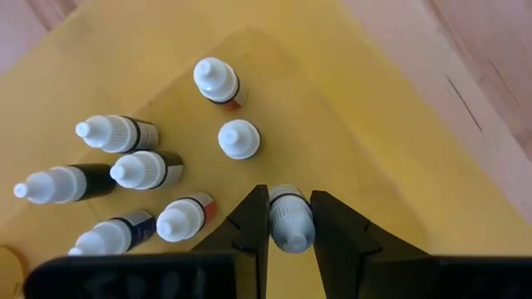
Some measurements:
The width across the white cap at (238, 136) works out to 0.018 meters.
The vector from the white cap at (238, 136) to the small whitish food coloring bottle at (189, 213) has a length of 0.041 meters.
From the viewpoint of this photo, the white cap at (238, 136) is 0.106 meters away.
The small whitish food coloring bottle at (189, 213) appears at a camera distance of 0.116 meters.
